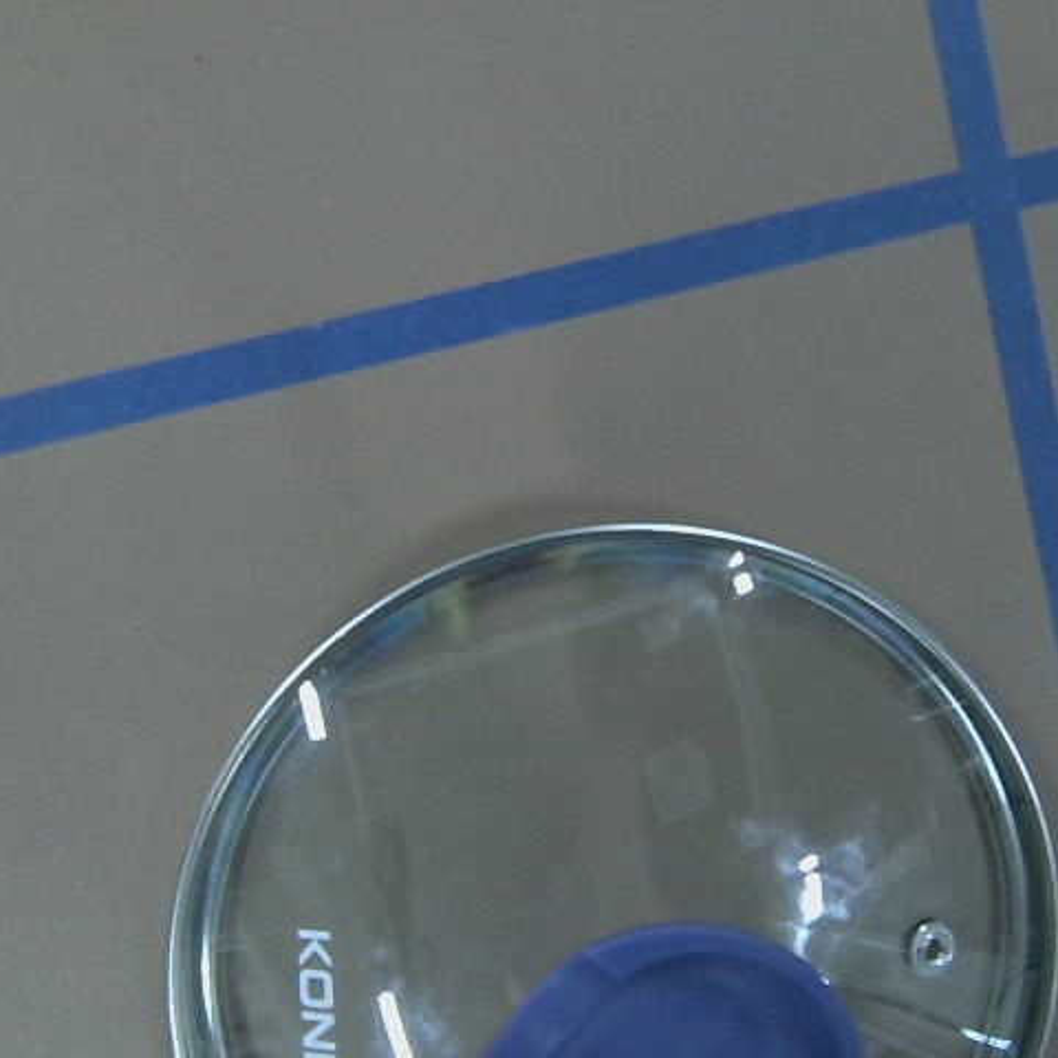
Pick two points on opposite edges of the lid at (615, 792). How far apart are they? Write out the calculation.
True span ≈ 16.7 cm
Edges: (214, 792), (1032, 792)
Span in pixels = 1032 - 214 = 818 px
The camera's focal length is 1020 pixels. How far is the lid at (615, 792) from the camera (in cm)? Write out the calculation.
Depth = focal length × true span / span in pixels = 1020 × 16.7 / 818 = 20.8 cm
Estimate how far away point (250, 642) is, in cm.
19.8
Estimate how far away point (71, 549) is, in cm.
19.3
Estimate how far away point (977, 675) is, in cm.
21.2
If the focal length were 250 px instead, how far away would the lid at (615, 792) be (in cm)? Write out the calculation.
Depth = focal length × true span / span in pixels = 250 × 16.7 / 818 = 5.1 cm
